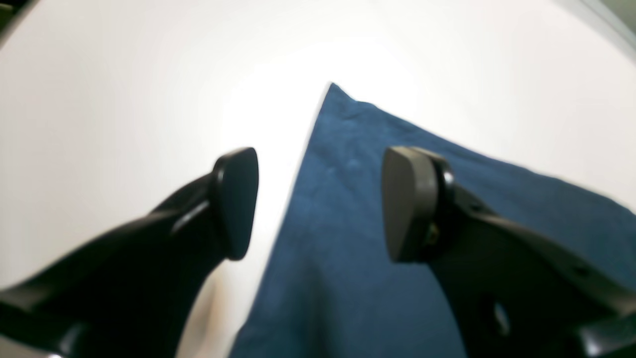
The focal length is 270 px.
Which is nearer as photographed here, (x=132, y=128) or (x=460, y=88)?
(x=132, y=128)

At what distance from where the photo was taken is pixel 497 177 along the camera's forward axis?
270 millimetres

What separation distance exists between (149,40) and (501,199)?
0.351 meters

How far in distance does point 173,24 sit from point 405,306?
0.307 m

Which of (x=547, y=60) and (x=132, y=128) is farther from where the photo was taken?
(x=547, y=60)

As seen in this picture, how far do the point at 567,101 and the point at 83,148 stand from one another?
0.474 metres

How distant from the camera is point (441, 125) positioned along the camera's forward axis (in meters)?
0.265

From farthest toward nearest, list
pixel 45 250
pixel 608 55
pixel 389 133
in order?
pixel 608 55 > pixel 389 133 > pixel 45 250

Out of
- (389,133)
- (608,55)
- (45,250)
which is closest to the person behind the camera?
(45,250)

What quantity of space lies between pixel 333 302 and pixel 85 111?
23.5 centimetres

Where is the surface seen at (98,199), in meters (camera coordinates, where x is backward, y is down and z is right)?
(-0.181, 0.012, -0.153)

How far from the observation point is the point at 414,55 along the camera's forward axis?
0.918 feet

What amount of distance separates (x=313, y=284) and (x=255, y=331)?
5.3 cm

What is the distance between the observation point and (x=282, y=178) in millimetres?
218

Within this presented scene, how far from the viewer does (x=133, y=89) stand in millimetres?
207

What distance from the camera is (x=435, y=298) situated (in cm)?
22.7

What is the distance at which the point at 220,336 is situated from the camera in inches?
7.52

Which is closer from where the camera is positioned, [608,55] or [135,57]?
[135,57]

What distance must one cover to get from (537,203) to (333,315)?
9.31 inches

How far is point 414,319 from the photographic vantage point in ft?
0.722

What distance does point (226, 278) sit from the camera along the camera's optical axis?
19.9cm

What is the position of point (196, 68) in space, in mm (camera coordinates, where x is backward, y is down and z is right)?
(-221, -93, -104)

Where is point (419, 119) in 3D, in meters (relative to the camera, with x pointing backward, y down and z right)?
(-0.261, -0.061, 0.093)
